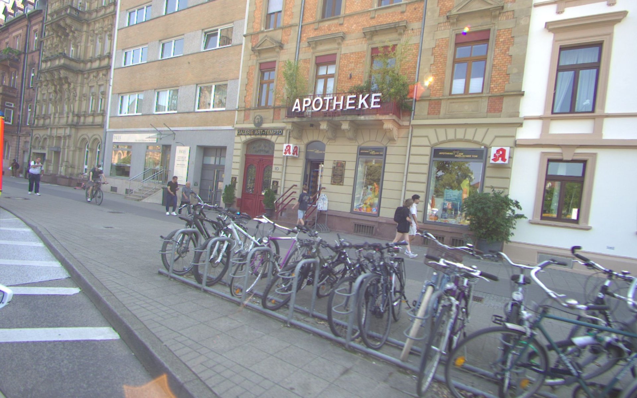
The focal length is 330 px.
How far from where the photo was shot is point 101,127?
2449 cm

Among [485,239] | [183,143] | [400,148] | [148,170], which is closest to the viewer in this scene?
[485,239]

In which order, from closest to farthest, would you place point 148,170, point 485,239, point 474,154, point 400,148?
point 485,239, point 474,154, point 400,148, point 148,170

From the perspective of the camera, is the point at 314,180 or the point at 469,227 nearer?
the point at 469,227

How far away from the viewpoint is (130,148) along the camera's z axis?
1020 inches

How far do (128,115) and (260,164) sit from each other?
13156 mm

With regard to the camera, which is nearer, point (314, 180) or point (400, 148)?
point (400, 148)

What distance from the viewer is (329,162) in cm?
1443

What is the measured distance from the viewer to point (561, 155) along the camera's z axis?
33.5 feet

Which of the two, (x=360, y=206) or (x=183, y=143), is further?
(x=183, y=143)

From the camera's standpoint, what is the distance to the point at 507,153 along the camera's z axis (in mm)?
10312

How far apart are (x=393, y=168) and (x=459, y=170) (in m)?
3.61

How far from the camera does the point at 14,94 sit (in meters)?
33.1

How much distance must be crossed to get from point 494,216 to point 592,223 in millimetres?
2733

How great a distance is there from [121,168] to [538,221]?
26.2 m

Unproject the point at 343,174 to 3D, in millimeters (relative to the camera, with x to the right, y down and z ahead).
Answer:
(1028, -1389, 14000)

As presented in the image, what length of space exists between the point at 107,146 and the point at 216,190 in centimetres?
1172

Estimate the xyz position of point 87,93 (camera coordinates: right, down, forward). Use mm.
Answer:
(-18695, -8872, 26305)

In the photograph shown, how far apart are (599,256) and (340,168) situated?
29.8 feet

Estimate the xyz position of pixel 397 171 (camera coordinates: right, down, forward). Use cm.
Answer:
(306, -137, 1284)

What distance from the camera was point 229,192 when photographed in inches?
661

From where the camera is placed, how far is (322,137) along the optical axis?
575 inches

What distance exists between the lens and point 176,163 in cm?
1992
